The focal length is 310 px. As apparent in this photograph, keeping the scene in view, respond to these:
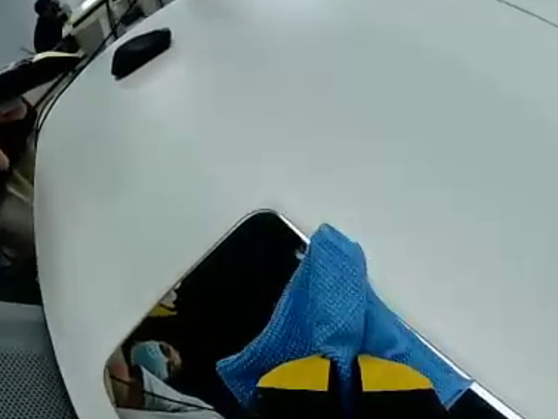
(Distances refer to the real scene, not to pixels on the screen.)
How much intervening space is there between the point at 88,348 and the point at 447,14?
0.44 m

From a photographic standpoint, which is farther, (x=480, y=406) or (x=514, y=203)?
(x=514, y=203)

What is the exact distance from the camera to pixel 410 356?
0.10 m

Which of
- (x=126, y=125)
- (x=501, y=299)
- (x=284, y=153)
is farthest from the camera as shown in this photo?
(x=126, y=125)

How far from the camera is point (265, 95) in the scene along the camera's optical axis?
0.784 feet

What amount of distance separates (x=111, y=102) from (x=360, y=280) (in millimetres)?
378

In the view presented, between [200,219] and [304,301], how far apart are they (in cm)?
10.3

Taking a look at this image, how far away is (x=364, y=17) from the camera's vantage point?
273mm

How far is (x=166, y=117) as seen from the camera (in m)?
0.27

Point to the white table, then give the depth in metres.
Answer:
(429,108), 0.185 metres

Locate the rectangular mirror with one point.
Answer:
(225, 286)

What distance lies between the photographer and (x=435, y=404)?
0.211ft

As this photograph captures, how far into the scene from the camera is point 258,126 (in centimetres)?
22.1

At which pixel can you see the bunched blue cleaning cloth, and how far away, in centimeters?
(318, 307), 10.6 centimeters

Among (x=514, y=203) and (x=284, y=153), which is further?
(x=284, y=153)

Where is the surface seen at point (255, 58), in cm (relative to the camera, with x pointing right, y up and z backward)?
(-2.7, 14.6, -27.7)

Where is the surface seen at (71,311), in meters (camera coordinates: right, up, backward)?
(-0.166, -0.077, -0.196)

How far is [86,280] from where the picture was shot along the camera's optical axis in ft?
0.67

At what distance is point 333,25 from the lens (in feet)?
0.90

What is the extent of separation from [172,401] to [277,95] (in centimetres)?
22.2
